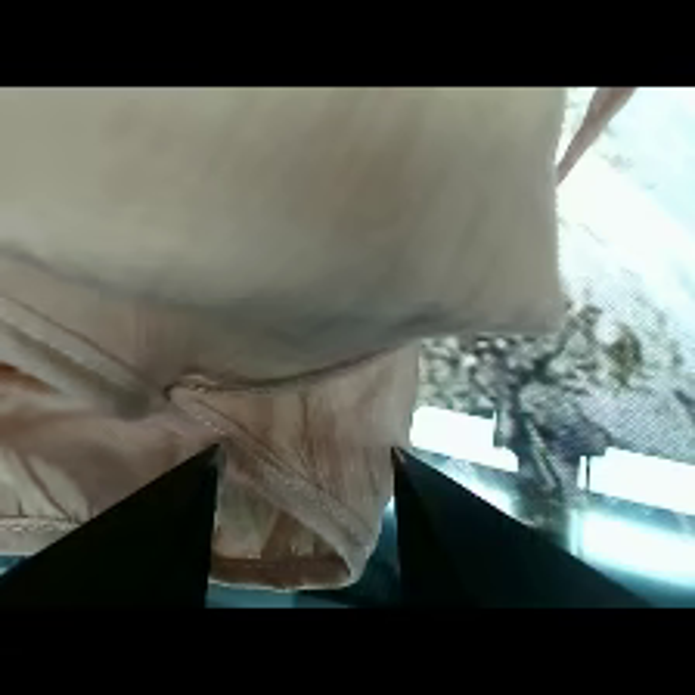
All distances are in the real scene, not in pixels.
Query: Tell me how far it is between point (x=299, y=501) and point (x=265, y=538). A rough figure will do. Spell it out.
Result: One centimetre
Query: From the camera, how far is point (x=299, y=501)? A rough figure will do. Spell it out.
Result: Fifteen centimetres
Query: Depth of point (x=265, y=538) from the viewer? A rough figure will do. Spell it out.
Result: Fifteen centimetres
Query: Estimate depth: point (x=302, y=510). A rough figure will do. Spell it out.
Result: Fifteen centimetres
